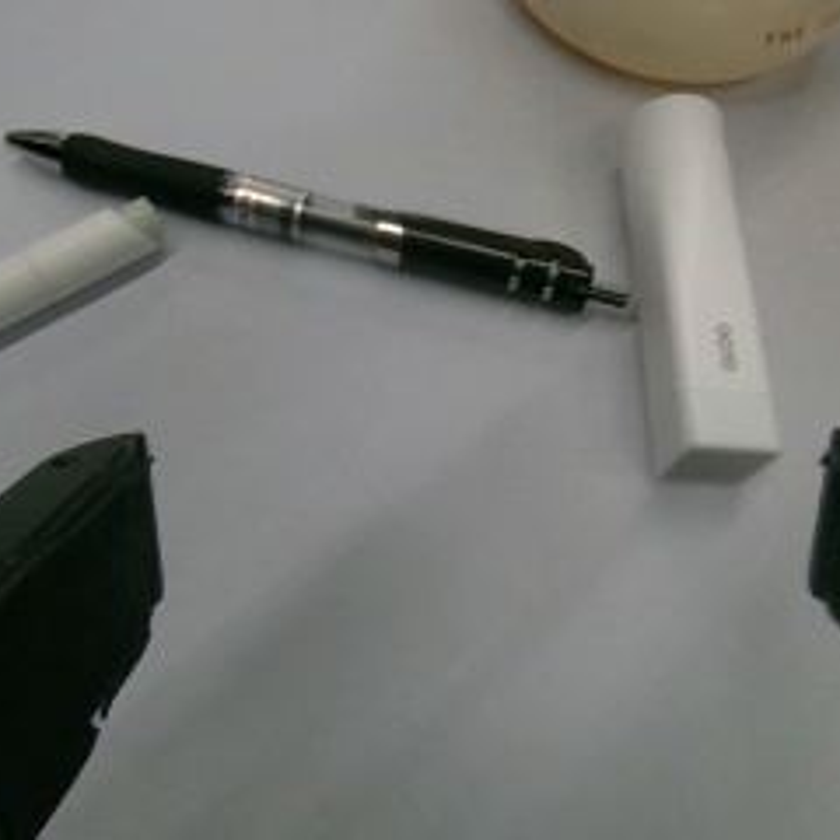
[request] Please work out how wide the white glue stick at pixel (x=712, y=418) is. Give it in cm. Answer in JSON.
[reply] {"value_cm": 2.2}
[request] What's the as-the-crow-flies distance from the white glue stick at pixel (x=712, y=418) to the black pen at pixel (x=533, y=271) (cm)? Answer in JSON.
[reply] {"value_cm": 5.0}
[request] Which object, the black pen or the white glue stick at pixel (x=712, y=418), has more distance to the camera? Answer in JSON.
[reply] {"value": "black pen"}
